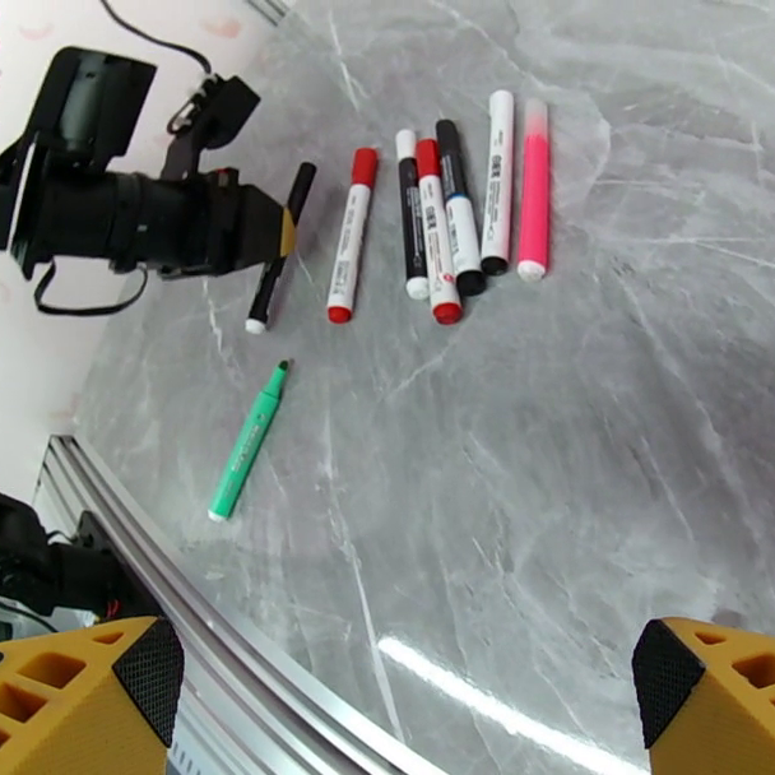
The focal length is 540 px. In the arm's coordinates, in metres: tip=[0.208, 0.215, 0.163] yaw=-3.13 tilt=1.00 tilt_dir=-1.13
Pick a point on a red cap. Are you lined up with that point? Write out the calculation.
Red cap: at (365, 165)
Where the gripper would land, going straight down: (604, 612)
Error right in the image ≈ -0.124 m
Error up in the image ≈ 0.310 m
Image right, in the arm's axes = (cos(yaw), sin(yaw)) = (cos(-3.13), sin(-3.13)) = (-1.000, -0.012)
Image up, in the arm's axes = (-sin(yaw), cos(yaw)) = (0.012, -1.000)
Move = error right × image right + error up × image up = -0.124 × (-1.000, -0.012) + 0.310 × (0.012, -1.000) = (0.128, -0.309) m
Target = tip + move = (0.208, 0.215) + (0.128, -0.309) = (0.336, -0.094) m
Length of the move = √(0.128² + (-0.309)²) = 0.334 m
Lined up (within 0.02 m)? 0.334 ≥ 0.02, so no
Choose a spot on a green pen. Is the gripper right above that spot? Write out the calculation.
Green pen: at (265, 407)
Where the gripper would land, going straight down: (604, 612)
Error right in the image ≈ -0.210 m
Error up in the image ≈ 0.139 m
Image right, in the arm's axes = (cos(yaw), sin(yaw)) = (cos(-3.13), sin(-3.13)) = (-1.000, -0.012)
Image up, in the arm's axes = (-sin(yaw), cos(yaw)) = (0.012, -1.000)
Move = error right × image right + error up × image up = -0.210 × (-1.000, -0.012) + 0.139 × (0.012, -1.000) = (0.212, -0.136) m
Target = tip + move = (0.208, 0.215) + (0.212, -0.136) = (0.420, 0.079) m
Length of the move = √(0.212² + (-0.136)²) = 0.252 m
Lined up (within 0.02 m)? 0.252 ≥ 0.02, so no
